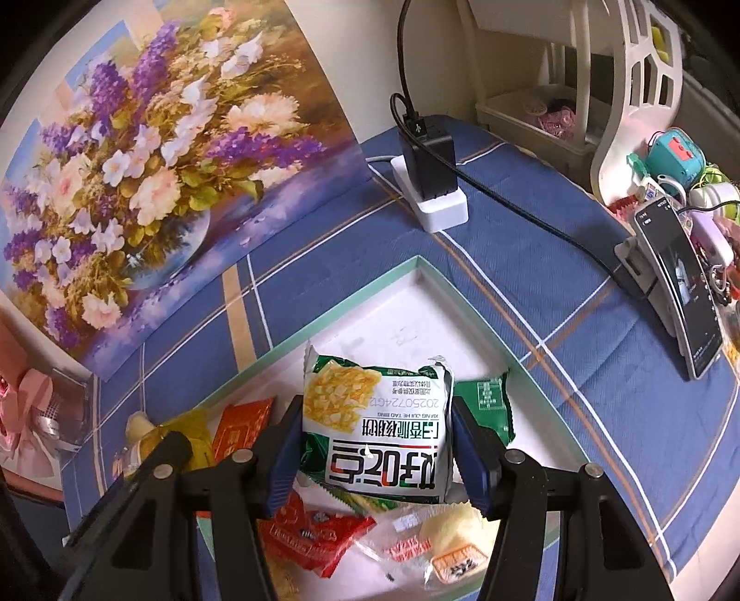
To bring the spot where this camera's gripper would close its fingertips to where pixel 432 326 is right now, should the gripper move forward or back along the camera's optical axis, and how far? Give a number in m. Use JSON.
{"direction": "forward", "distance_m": 0.097}

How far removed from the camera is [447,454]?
9.4 cm

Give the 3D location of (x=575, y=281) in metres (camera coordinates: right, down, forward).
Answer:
(0.180, -0.040, 0.207)

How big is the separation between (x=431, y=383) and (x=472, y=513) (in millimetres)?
91

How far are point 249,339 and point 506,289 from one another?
0.254 meters

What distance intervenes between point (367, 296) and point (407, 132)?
0.476 feet

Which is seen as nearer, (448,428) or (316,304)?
(448,428)

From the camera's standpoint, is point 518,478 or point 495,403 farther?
point 495,403

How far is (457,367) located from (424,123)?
0.660 feet

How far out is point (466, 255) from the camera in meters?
0.249

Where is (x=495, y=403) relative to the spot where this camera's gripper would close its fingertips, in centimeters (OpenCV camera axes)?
(7.5, 1.2, 3.3)

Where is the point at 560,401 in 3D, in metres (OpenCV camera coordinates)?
(0.138, 0.056, 0.172)

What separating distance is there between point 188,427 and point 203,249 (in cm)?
26.1

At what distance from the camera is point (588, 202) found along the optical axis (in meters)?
0.236

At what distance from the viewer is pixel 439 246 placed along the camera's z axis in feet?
0.858

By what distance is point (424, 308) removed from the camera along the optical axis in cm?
23.5

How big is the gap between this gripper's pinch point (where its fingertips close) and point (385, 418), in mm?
31

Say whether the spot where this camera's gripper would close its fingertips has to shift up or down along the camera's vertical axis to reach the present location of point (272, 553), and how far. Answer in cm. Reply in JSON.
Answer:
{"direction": "down", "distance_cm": 11.2}

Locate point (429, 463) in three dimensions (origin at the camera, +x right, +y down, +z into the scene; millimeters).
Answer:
(19, 48, 90)

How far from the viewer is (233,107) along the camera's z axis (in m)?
0.211

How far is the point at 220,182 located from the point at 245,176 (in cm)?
3.1

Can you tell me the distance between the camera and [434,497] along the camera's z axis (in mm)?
86

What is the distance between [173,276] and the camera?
0.311 m

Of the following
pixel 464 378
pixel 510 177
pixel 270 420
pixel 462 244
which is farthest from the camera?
pixel 510 177

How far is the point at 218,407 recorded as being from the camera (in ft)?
0.778

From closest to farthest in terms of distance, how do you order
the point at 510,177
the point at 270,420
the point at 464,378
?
1. the point at 464,378
2. the point at 270,420
3. the point at 510,177

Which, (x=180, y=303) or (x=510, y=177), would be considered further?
(x=180, y=303)
